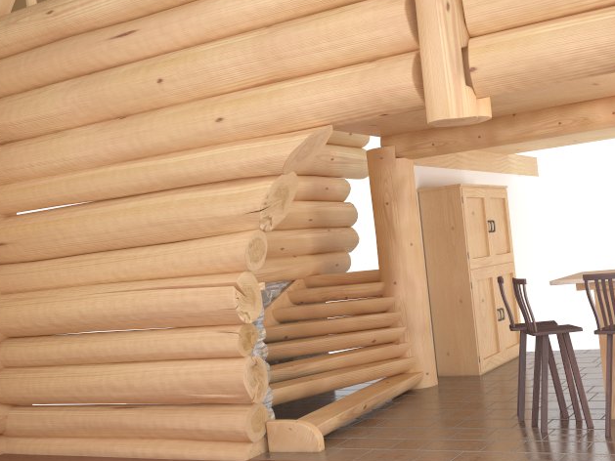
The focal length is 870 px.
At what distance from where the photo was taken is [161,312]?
7.84 metres

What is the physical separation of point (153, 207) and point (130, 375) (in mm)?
1590

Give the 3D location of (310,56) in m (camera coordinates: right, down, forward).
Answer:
(0.03, -1.41, 7.08)

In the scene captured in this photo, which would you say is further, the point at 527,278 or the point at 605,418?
the point at 527,278

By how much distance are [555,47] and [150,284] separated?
415 cm

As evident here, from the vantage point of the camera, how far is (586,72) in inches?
237

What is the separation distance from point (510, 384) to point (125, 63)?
17.9 ft

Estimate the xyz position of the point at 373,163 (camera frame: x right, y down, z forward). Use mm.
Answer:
(789, -803, 10423)

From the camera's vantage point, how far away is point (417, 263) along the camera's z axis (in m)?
10.4

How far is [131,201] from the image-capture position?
8214 millimetres

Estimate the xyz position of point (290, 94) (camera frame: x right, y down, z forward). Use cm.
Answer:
(-13, -111, 714)

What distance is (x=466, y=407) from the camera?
8.72m

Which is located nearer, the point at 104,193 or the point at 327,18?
the point at 327,18

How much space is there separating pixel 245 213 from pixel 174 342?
1.39 m

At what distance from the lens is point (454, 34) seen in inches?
251

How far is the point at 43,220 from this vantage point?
28.7 feet

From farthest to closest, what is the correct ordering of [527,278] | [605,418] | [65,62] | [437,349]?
1. [527,278]
2. [437,349]
3. [65,62]
4. [605,418]

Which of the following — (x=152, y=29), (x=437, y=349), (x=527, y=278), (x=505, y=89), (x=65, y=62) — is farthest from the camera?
(x=527, y=278)

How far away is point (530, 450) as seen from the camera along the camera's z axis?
671 centimetres

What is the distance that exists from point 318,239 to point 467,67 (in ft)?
16.3

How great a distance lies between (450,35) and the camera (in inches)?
250

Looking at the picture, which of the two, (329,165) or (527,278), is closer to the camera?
(329,165)

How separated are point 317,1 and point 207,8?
3.53 feet
